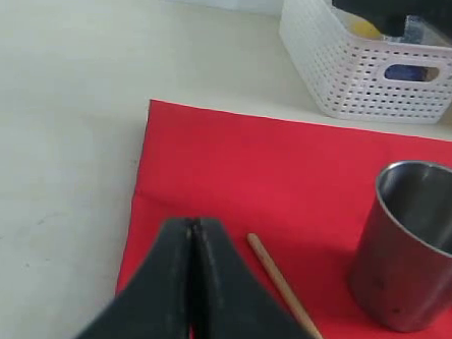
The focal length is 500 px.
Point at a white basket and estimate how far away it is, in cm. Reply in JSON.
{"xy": [342, 66], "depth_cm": 45.9}
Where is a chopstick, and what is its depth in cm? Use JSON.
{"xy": [290, 295], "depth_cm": 30.8}
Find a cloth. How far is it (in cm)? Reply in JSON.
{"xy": [286, 181], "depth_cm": 38.9}
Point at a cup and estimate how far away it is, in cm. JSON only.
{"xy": [438, 229], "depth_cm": 32.0}
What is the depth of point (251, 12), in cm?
67.2
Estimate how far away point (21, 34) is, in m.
0.536
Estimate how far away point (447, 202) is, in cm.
31.4
